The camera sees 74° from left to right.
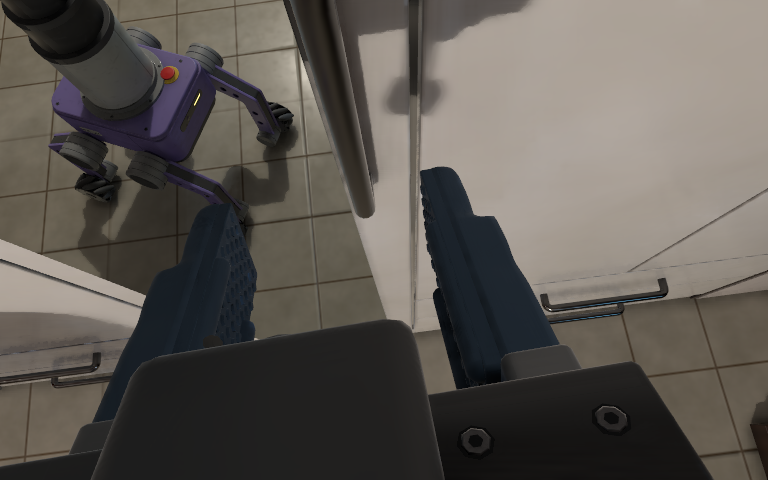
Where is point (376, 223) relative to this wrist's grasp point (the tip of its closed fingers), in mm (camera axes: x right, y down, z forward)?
(8, -11, 330)

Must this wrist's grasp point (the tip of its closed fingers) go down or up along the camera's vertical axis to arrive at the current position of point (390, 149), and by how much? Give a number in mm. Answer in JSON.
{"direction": "up", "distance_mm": 57}

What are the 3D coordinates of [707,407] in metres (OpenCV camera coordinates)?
(0.810, 0.420, 1.286)

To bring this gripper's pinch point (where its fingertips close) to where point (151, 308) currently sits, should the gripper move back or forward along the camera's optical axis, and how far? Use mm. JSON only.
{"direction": "back", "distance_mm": 44}

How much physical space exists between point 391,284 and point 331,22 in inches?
23.22

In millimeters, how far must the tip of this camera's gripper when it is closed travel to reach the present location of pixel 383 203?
285

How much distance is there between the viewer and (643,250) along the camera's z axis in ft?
2.43

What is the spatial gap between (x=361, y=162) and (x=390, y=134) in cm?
5.5

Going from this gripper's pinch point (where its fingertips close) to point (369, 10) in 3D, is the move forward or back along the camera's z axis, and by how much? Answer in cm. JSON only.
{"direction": "forward", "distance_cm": 6.5}

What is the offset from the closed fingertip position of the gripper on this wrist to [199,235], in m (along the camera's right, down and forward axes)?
(-0.033, 0.004, -0.022)

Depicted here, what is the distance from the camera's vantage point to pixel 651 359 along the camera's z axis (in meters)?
1.33

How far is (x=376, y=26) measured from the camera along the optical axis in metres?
0.23

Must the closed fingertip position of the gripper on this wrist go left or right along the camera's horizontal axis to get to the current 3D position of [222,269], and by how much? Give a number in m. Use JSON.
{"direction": "left", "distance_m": 0.024}

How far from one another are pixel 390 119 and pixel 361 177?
0.139 feet

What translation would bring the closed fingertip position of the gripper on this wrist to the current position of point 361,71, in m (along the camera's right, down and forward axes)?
(0.004, -0.082, 0.105)

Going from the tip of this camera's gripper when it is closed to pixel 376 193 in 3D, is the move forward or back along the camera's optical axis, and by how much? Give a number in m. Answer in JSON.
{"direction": "forward", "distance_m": 0.260}

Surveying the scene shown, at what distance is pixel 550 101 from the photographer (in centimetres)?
31.4

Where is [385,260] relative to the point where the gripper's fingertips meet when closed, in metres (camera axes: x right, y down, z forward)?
(0.017, 0.029, 0.461)

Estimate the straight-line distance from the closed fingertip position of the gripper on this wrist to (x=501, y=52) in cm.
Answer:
15.8

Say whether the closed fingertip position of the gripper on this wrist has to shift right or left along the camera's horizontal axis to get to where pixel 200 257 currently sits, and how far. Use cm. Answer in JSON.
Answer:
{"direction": "left", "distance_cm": 3.0}
